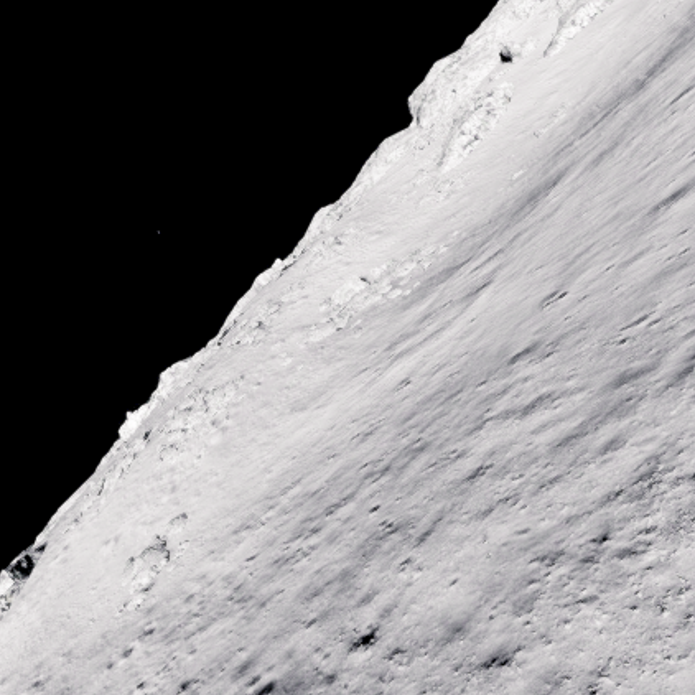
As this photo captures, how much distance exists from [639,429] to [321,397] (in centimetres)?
1923

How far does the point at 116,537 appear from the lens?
102 feet

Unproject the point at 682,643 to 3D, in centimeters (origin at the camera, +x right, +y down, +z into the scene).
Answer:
(371, 331, 626)

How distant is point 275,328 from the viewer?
40.8 meters

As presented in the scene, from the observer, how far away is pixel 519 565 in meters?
8.93

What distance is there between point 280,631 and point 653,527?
30.0ft

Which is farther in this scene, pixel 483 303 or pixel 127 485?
pixel 127 485

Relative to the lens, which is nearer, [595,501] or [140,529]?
[595,501]

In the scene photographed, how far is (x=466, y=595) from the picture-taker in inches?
365

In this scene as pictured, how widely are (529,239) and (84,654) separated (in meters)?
26.9

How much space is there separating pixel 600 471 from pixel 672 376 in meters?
2.35

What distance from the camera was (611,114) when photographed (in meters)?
31.2

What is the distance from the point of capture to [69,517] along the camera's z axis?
41903 millimetres

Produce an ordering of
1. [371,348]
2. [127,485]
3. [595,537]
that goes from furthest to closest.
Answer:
[127,485] → [371,348] → [595,537]

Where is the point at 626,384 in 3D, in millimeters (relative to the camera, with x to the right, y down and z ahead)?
(5434, 732, 10918)

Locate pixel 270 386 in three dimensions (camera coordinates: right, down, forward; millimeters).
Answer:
(-4963, 2448, 32915)

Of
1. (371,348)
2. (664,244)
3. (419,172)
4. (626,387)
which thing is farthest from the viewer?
(419,172)

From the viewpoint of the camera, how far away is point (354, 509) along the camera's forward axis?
607 inches

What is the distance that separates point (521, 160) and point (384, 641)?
37.0 m

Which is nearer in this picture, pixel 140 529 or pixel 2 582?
pixel 140 529

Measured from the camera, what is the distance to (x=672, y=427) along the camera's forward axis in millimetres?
9065

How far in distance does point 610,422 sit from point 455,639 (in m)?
4.85

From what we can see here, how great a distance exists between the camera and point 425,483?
13473 mm
